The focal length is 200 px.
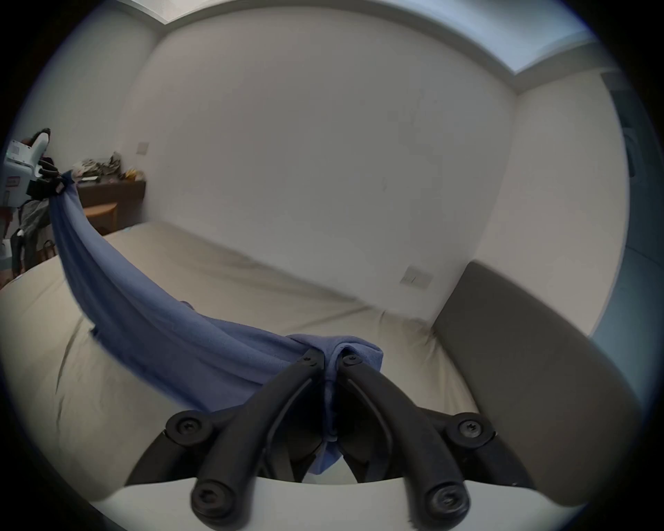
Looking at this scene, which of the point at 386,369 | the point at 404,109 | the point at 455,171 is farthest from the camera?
the point at 455,171

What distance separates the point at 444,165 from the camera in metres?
0.83

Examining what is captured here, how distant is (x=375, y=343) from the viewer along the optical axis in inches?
31.16

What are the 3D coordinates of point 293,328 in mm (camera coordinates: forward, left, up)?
(697, 143, -232)

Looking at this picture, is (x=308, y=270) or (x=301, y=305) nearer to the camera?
(x=301, y=305)

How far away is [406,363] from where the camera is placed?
28.34 inches

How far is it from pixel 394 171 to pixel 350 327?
30.58 inches

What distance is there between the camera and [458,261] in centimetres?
98.4

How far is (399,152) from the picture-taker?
839 millimetres

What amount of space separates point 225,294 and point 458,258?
119.3cm

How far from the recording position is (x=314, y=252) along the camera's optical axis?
40.72 inches

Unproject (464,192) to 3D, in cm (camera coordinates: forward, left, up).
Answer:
(86.3, -72.3, 40.2)

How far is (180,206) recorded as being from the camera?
99.5cm

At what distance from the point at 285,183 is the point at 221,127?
0.56 meters

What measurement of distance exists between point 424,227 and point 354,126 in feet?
2.07

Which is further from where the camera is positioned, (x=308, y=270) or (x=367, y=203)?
(x=308, y=270)

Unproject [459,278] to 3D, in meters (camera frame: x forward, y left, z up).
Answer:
(1.003, -0.755, -0.075)

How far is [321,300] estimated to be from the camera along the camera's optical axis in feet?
3.13

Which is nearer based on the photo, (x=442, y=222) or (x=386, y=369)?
(x=386, y=369)

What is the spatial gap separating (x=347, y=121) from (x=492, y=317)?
1.15 meters

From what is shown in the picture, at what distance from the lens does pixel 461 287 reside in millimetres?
954

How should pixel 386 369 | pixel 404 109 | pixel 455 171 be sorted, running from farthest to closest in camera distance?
pixel 455 171 > pixel 404 109 > pixel 386 369

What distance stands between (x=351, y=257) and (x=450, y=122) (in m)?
0.95
